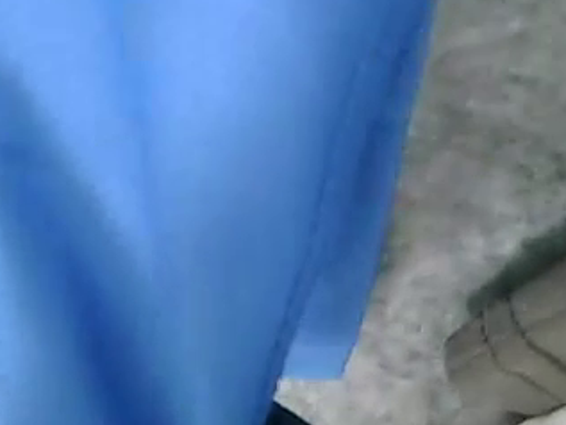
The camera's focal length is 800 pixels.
In the actual world, the spot at pixel <502, 74> is how far from the spot at pixel <136, 408>? Report lengths in centimetres.
7.7
What's the range from the camera to the spot at pixel <507, 338>? Report lengths in centimetres.
13.7
What's the camera depth reading for the spot at pixel <331, 390>? Report lengths in centimetres.
16.9
At what distance from the camera does the spot at pixel <136, 408> appear? Report lengths in centimetres.
10.9
How far back from the lens is the spot at pixel <463, 309>? Report lengths in centimetres.
15.6
